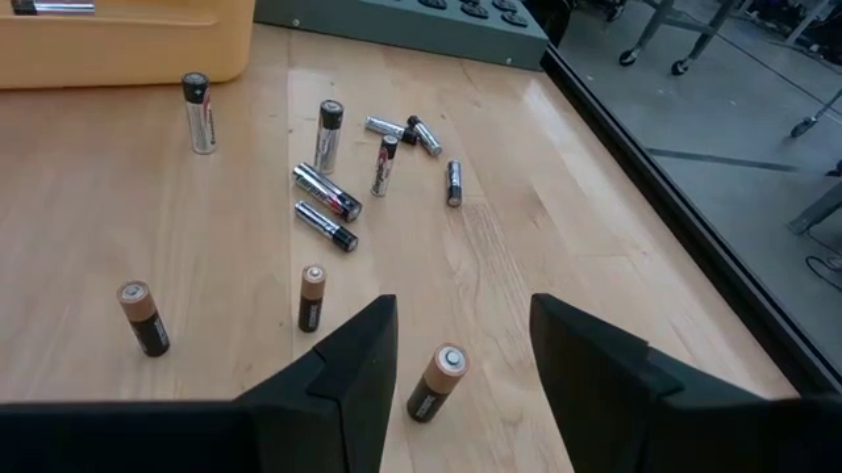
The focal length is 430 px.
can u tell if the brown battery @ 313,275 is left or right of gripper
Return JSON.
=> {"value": "left"}
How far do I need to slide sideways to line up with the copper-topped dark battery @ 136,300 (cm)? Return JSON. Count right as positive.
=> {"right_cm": -11.5}
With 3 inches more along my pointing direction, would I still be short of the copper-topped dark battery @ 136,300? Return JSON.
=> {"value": false}
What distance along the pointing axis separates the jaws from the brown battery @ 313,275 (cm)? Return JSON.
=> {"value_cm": 6.9}
